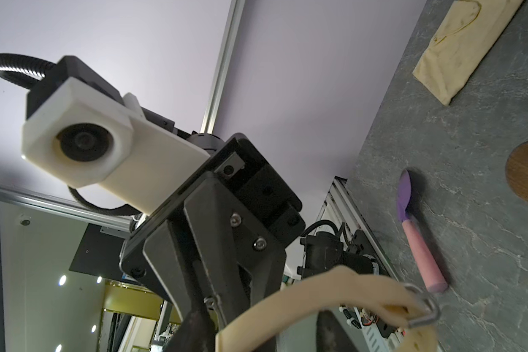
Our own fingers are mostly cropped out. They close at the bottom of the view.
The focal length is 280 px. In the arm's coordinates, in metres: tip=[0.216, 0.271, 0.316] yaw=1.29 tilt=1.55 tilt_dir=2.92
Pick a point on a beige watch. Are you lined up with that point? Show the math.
Beige watch: at (388, 293)
Spot straight below the gripper: (258, 329)
Offset right in the image ≈ 0.022 m
Offset up in the image ≈ 0.005 m
Image right, in the arm's axes = (cos(yaw), sin(yaw)) = (cos(1.29), sin(1.29)) = (0.277, 0.961)
Image up, in the arm's axes = (-sin(yaw), cos(yaw)) = (-0.961, 0.277)
Move = offset right * image right + offset up * image up = 0.022 * (0.277, 0.961) + 0.005 * (-0.961, 0.277) = (0.001, 0.023) m
New position = tip + move = (0.216, 0.271) + (0.001, 0.023) = (0.217, 0.294) m
Distance to move = sqrt(0.001^2 + 0.023^2) = 0.023 m
Lined up (within 0.02 m)? 0.023 >= 0.02, so no
